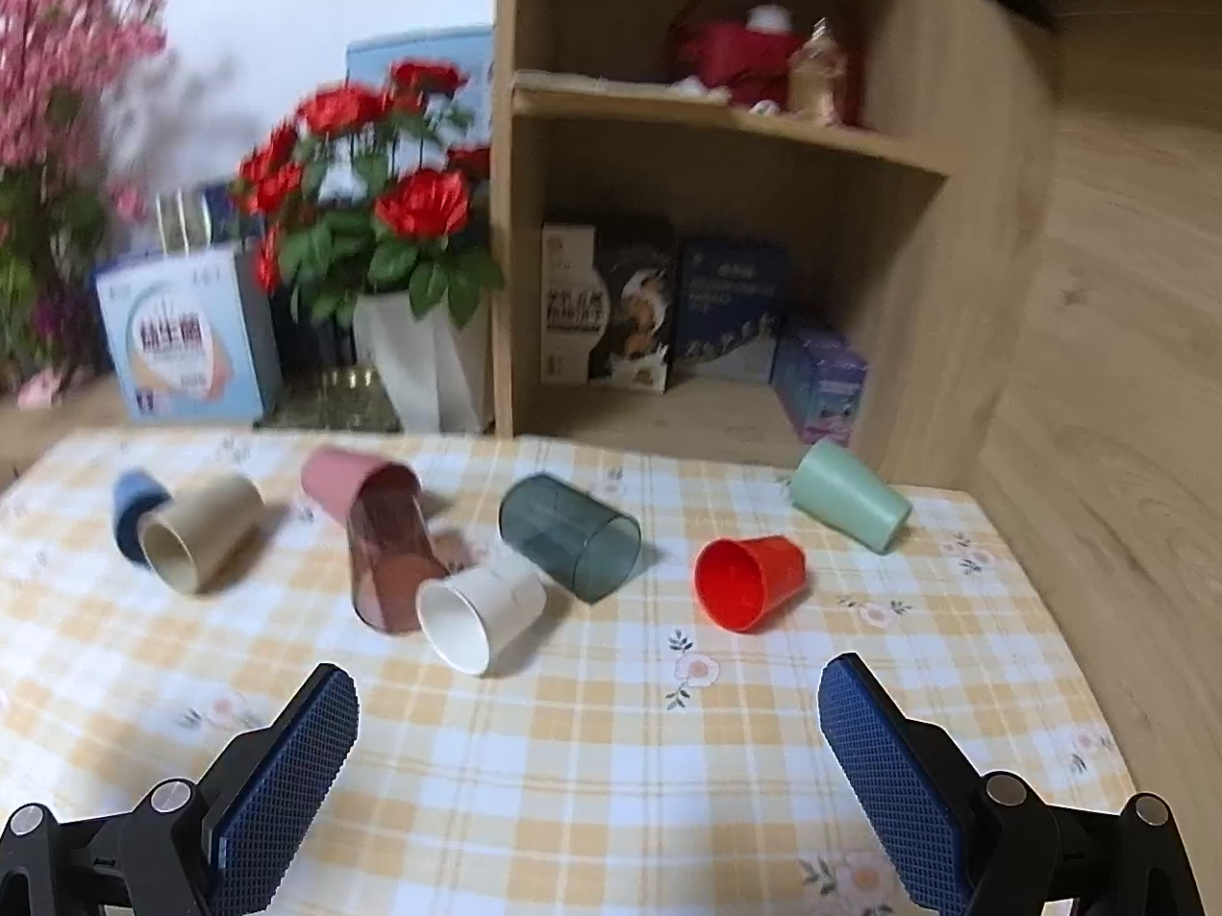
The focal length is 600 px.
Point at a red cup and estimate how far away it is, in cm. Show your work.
Location: (734, 575)
Opposite edges: (694, 587), (805, 581)
Apparent size = sqrt((805 - 694)^2 + (587 - 581)^2) = 111 px
True size: about 8.4 cm
Depth = focal length * true size / apparent size = 600 * 8.4 / 111 = 45.4 cm
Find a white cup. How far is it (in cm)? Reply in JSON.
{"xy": [487, 606], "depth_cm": 36.2}
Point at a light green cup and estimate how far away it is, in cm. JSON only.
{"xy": [835, 488], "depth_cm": 50.8}
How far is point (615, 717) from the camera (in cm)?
36.0
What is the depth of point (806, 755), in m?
0.334
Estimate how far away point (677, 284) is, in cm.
75.5
